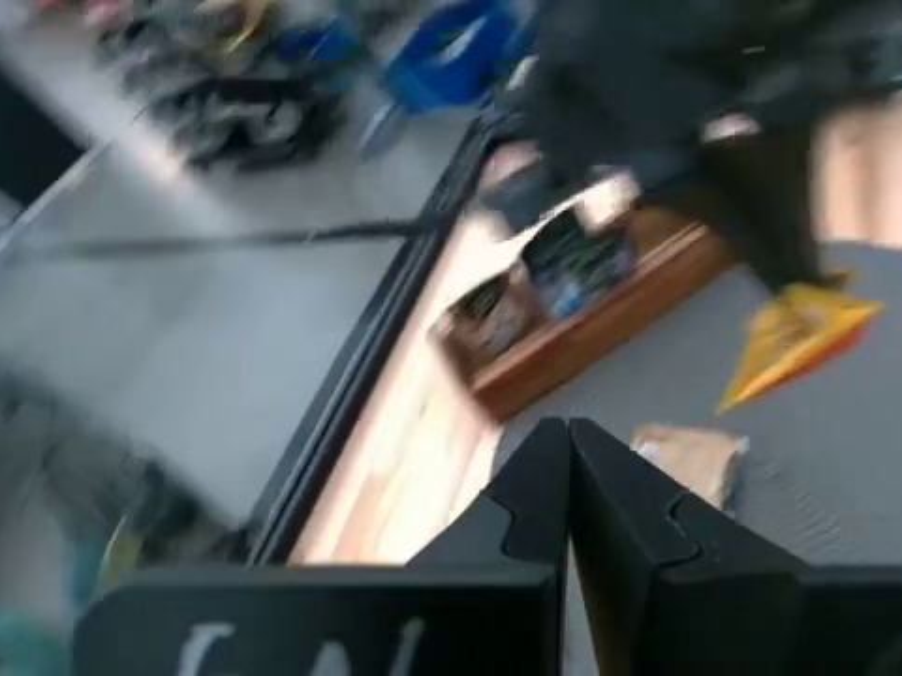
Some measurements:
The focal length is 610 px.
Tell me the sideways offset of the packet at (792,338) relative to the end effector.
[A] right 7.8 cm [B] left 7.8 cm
A
